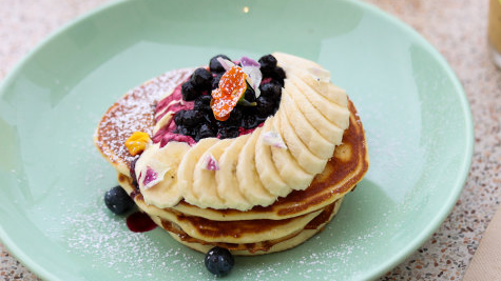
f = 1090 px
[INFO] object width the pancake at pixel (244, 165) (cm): 13
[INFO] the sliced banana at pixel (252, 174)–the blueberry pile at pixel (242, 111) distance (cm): 4
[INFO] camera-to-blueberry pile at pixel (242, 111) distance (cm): 57
